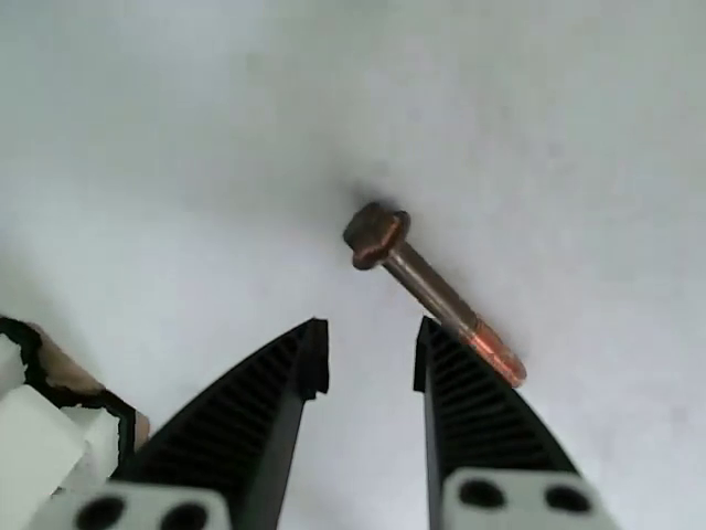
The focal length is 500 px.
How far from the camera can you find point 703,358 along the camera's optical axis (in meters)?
0.149

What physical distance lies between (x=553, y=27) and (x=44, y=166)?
6.34 inches

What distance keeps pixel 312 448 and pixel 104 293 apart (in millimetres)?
109

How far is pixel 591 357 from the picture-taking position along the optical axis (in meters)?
0.158

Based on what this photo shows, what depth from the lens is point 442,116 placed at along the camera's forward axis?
12.9cm

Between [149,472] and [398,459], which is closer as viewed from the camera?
[149,472]

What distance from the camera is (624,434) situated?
0.173m

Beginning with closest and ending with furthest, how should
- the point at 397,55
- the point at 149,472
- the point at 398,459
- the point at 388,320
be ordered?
the point at 149,472
the point at 397,55
the point at 388,320
the point at 398,459

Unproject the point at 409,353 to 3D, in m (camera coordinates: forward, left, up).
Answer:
(0.177, -0.020, -0.032)

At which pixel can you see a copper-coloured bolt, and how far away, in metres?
(432, 296), 0.146 metres

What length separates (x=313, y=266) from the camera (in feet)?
0.544

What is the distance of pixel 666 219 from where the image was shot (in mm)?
130

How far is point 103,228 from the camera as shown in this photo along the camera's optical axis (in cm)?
17.8

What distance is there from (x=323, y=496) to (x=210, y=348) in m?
0.097

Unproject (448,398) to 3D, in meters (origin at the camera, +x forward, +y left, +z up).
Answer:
(0.101, -0.019, -0.027)

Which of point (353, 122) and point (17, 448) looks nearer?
point (353, 122)

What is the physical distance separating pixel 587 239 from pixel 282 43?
3.81 inches

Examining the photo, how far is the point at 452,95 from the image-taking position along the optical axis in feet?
0.412
